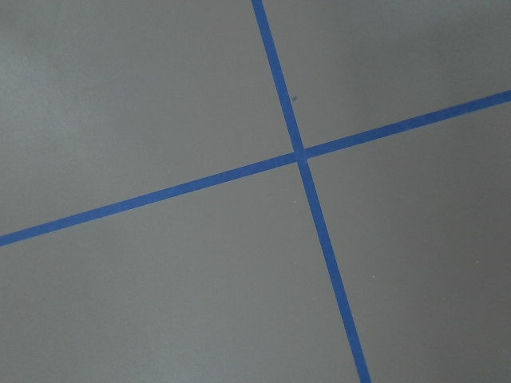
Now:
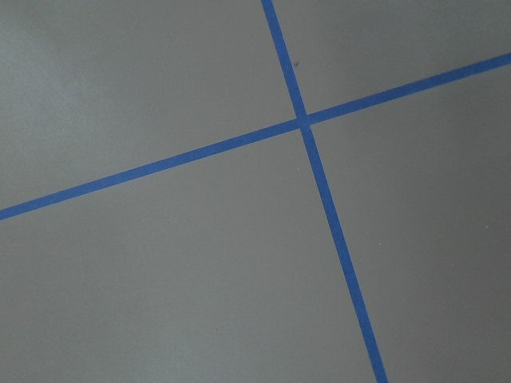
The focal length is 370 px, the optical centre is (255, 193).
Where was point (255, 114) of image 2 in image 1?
[254, 147]
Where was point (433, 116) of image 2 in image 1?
[427, 153]
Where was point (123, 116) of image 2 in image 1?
[123, 146]
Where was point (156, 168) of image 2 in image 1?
[155, 198]
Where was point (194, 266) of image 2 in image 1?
[192, 295]
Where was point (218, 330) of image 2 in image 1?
[215, 357]
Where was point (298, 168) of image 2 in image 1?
[295, 201]
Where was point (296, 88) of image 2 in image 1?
[294, 122]
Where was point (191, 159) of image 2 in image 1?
[190, 189]
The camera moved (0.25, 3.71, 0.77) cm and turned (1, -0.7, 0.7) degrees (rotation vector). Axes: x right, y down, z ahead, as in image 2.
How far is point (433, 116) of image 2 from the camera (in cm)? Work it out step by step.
In image 1: (427, 153)
Lens distortion: small
Without the rotation = (427, 153) rotated by (-1, 0.7, -0.7) degrees = (432, 157)
Parallax in y = 157 - 116 = 41 px
Pixels from centre = 157 - 193 = -36 px
Depth = (focal length × move down - pixels from centre × move ahead) / parallax = (370 × 3.71 - (-36) × 0.77) / 41 = (1372.7 - (-27.72)) / 41 = 1400.42 / 41 = 34.2 cm
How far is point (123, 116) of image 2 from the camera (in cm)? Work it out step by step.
In image 1: (123, 146)
Lens distortion: small
Without the rotation = (123, 146) rotated by (-1, 0.7, -0.7) degrees = (128, 154)
Parallax in y = 154 - 116 = 38 px
Pixels from centre = 154 - 193 = -39 px
Depth = (focal length × move down - pixels from centre × move ahead) / parallax = (370 × 3.71 - (-39) × 0.77) / 38 = (1372.7 - (-30.03)) / 38 = 1402.73 / 38 = 36.9 cm
